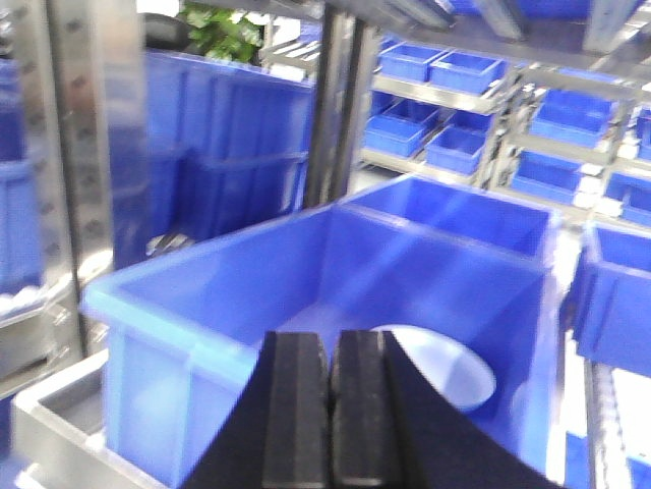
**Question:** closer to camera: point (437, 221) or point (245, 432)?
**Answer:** Point (245, 432)

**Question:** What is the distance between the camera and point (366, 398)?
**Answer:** Approximately 9.4 centimeters

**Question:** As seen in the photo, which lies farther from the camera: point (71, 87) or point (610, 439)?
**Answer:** Point (610, 439)

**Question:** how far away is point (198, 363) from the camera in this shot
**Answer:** Approximately 36.4 centimeters

